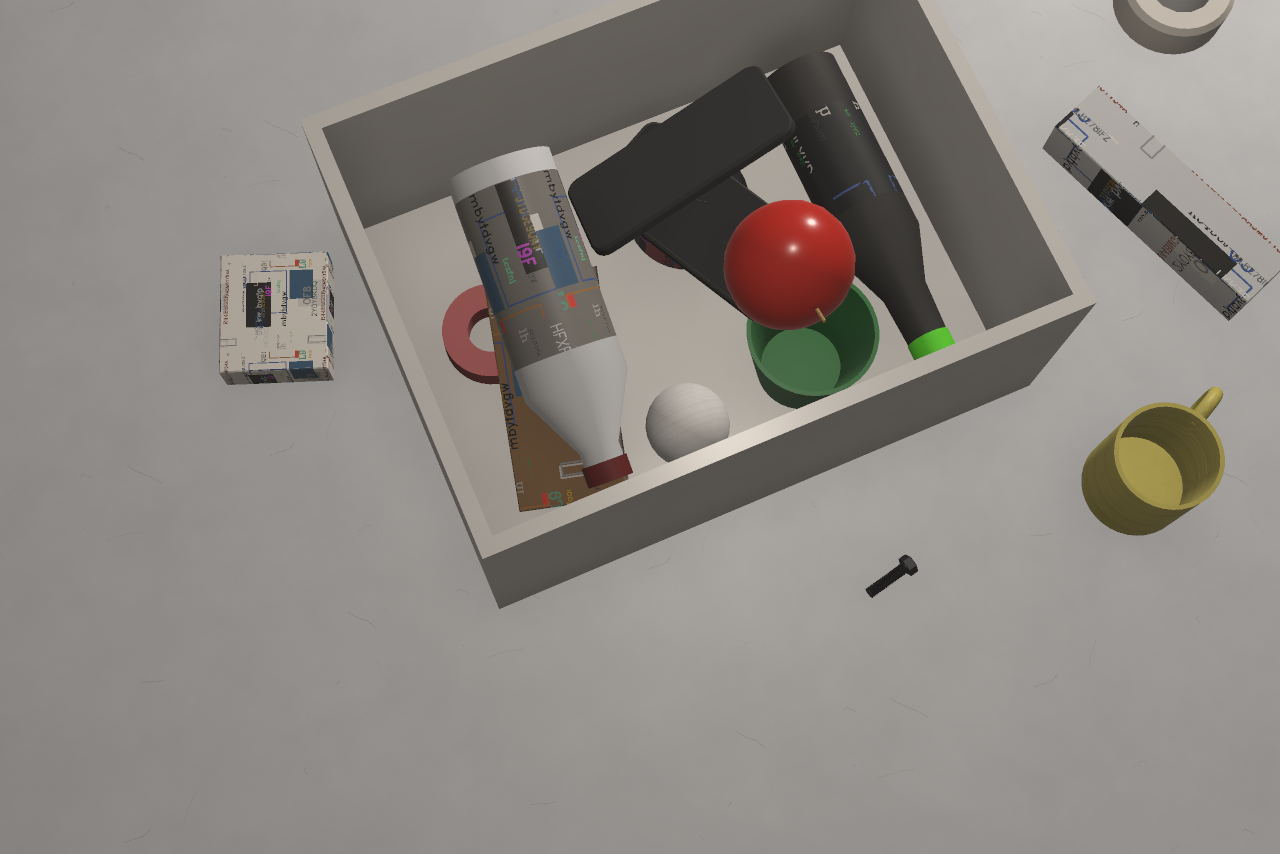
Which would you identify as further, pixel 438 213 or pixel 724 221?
pixel 438 213

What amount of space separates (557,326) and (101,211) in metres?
0.390

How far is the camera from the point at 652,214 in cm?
108.7

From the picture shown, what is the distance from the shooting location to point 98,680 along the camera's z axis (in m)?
1.133

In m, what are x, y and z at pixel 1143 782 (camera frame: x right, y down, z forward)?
(0.331, 0.234, 1.130)

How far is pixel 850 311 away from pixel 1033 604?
233mm

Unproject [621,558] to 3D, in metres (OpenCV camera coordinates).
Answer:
(-0.013, 0.089, 1.163)

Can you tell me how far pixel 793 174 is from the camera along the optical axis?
1239mm

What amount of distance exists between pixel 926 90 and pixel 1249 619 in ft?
1.371

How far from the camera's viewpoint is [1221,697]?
3.762 feet

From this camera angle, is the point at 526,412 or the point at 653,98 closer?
the point at 526,412

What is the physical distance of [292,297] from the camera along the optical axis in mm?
1177

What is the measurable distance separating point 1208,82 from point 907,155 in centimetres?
24.2

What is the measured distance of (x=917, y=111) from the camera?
3.839 ft

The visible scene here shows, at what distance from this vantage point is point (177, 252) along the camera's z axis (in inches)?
47.86

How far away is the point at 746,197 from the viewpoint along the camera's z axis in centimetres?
114.2

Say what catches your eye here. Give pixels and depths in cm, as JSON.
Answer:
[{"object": "box", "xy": [1164, 202], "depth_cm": 120.1}, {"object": "phone", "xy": [680, 160], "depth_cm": 109.9}]
